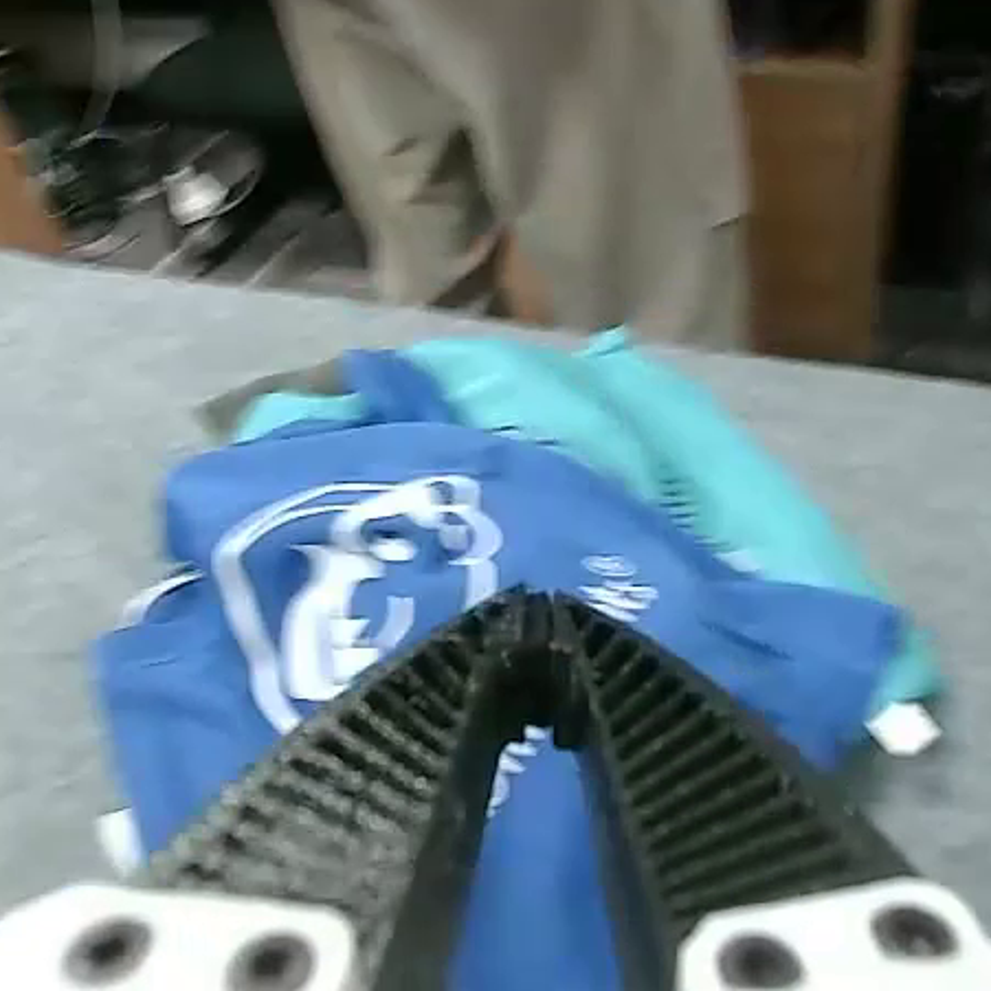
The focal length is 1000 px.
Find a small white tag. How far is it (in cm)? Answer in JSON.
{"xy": [904, 728], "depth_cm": 35.6}
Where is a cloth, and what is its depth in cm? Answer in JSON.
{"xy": [328, 546], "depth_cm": 38.0}
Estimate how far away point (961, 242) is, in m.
1.511
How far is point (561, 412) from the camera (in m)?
0.439
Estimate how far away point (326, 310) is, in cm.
59.9
